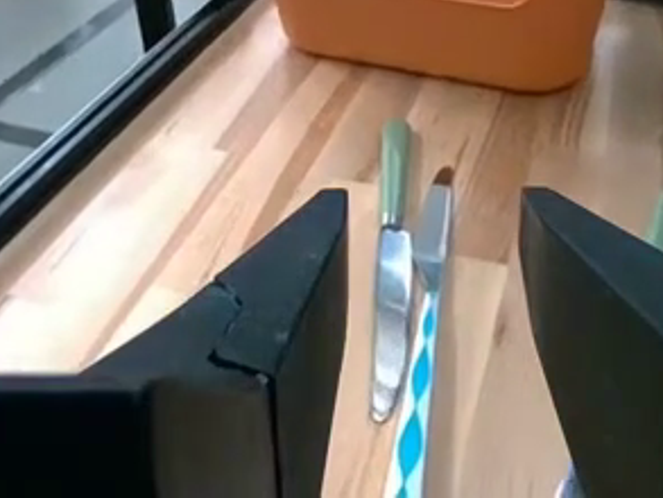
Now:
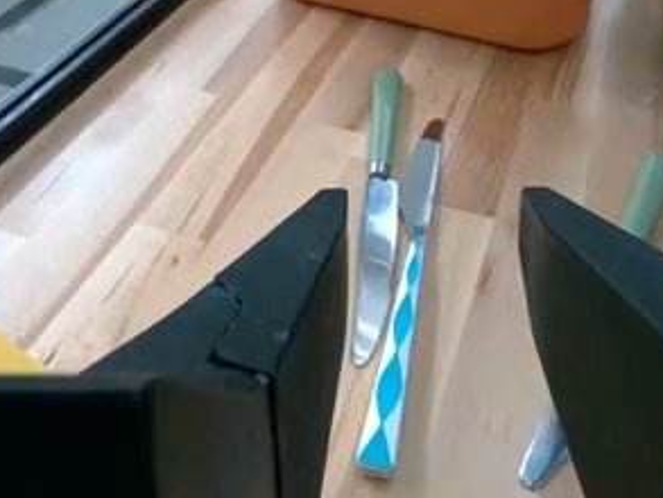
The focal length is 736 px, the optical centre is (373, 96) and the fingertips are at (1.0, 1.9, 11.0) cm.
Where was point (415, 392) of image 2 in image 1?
[436, 449]
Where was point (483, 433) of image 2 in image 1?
[506, 491]
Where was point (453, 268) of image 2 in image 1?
[470, 319]
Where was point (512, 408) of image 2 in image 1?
[534, 467]
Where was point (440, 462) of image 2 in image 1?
out of view
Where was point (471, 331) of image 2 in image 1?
[490, 383]
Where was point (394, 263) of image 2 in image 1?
[410, 313]
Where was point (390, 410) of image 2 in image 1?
[411, 468]
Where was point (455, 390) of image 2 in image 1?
[477, 446]
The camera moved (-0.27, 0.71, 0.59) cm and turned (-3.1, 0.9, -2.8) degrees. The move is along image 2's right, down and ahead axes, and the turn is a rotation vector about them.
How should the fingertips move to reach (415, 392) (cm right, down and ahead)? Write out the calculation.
Match in image 1: (436, 449)
Lens distortion: small, but the point shifts too little to triangulate reliably
Depth by eye ≈ 31.3 cm
Right of the camera = (x − centre x) × depth ÷ focal length = (415 − 373) × 31.3 ÷ 736 = 1.8 cm
Down from the camera = (y − centre y) × depth ÷ focal length = (392 − 96) × 31.3 ÷ 736 = 12.6 cm
From the fingertips = (right, down, depth) − fingertips = (1.8, 12.6, 31.3) − (1.0, 1.9, 11.0) = (0.8, 10.7, 20.3) cm
Would the fingertips close on that exact spot? no
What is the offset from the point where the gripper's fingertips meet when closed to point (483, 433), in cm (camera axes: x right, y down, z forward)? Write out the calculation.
Match in image 1: (506, 491)
Lens distortion: small, but the point shifts too little to triangulate reliably
Depth by eye ≈ 29.8 cm
Right of the camera ≈ 4.5 cm
Down from the camera ≈ 13.8 cm
From the fingertips = (right, down, depth) − fingertips = (4.5, 13.8, 29.8) − (1.0, 1.9, 11.0) = (3.5, 11.9, 18.8) cm
Would the fingertips close on that exact spot? no
